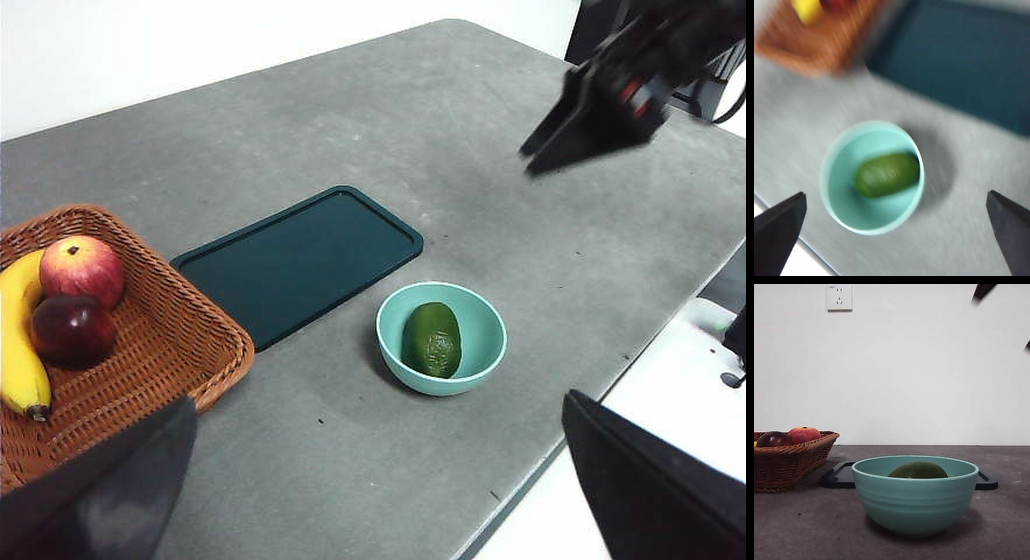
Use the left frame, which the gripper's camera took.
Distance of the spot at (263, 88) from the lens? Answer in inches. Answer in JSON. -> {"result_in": 35.8}
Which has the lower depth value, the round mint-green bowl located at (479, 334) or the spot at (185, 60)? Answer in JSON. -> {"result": "round mint-green bowl located at (479, 334)"}
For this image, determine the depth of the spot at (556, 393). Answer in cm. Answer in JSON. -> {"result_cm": 51.2}
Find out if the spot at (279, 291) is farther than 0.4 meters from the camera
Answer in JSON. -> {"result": true}
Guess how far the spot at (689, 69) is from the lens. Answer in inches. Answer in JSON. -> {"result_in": 14.5}
